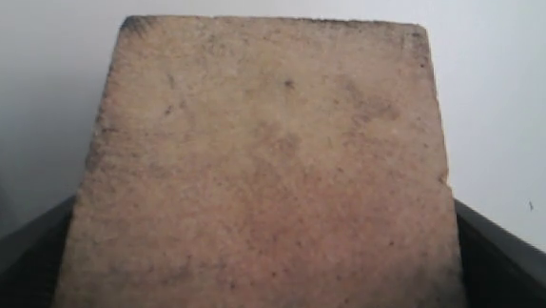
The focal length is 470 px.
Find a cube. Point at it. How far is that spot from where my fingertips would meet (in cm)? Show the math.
Where the fingertips would meet: pixel (264, 249), depth ≈ 12.0 cm
Cube: pixel (264, 195), depth ≈ 9.8 cm
Forward = object depth - fingertip depth = 9.8 - 12.0 = -2.2 cm
Right of the fingertips ≈ 0.0 cm
Down from the fingertips ≈ -1.8 cm
Total distance = √(forward² + right² + down²) = √((-2.2)² + 0.0² + (-1.8)²) = 2.8 cm
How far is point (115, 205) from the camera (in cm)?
9.6
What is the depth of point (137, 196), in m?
0.097
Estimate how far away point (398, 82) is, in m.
0.110
